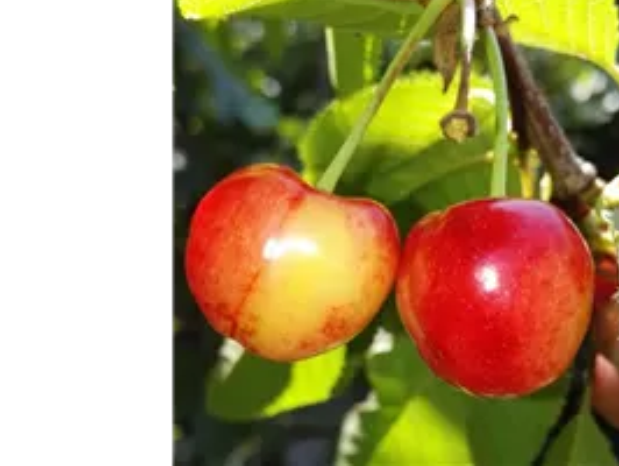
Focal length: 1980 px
To fit around the cherry located at 289,262, the fingers should spread 0.9 inches.
The cherry pair located at 354,259 sits 8.8 inches from the camera.
Between the cherry stem located at 385,89 and the sunlit leaf located at 406,143, the one closer to the camera is the cherry stem.
In the real world, the longest dimension of the cherry pair located at 354,259 is about 1.8 inches.
